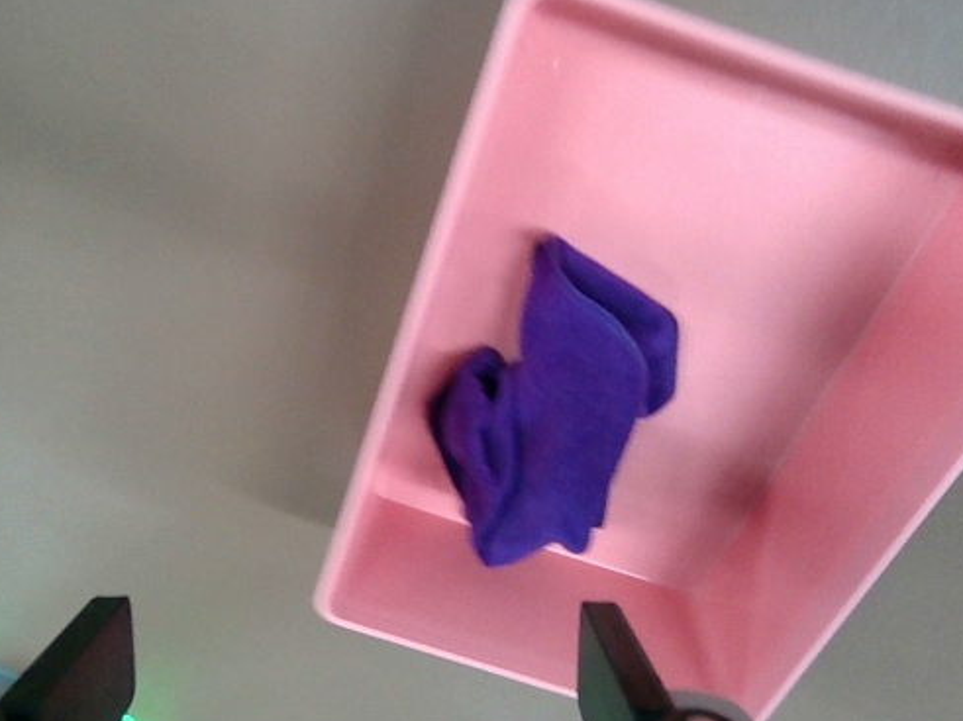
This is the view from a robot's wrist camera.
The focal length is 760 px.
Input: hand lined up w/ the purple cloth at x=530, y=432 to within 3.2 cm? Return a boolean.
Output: false
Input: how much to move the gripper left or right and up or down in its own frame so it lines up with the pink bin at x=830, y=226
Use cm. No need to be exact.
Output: right: 22 cm and up: 9 cm
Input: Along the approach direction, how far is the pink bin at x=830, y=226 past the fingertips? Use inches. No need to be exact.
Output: around 9 in
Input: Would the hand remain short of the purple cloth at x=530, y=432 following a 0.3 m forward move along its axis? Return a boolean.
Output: false
